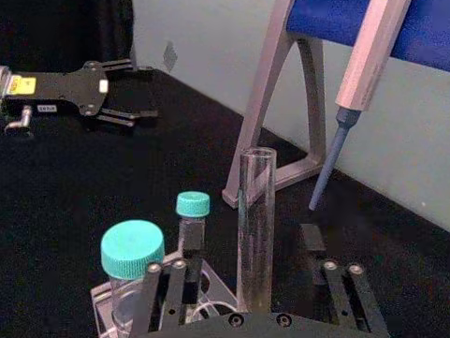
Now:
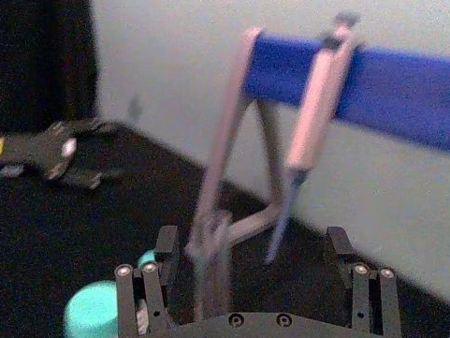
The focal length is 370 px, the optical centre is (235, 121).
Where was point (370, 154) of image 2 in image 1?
[424, 101]
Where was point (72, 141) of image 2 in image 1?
[106, 81]
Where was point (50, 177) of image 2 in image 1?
[85, 115]
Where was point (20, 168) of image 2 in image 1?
[55, 105]
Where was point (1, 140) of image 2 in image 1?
[35, 78]
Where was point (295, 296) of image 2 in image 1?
[333, 246]
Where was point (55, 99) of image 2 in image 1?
[92, 45]
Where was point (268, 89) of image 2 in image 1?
[315, 23]
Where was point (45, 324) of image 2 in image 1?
[83, 257]
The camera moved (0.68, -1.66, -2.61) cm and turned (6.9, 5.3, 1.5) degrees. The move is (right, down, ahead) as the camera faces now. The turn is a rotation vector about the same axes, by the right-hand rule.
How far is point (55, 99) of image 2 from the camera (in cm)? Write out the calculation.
Match in image 1: (92, 45)
Lens distortion: small
With the camera's turn undone = (92, 45) rotated by (-6.9, -5.3, -1.5) degrees = (52, 93)
Shift in y = 93 − 99 = -6 px, too small to triangulate
Estimated depth ≈ 99.8 cm
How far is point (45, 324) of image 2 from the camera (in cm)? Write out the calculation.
Match in image 1: (83, 257)
Lens distortion: small
With the camera's turn undone = (83, 257) rotated by (-6.9, -5.3, -1.5) degrees = (36, 323)
Shift in x = 36 − 45 = -9 px, too small to triangulate
Estimated depth ≈ 34.4 cm
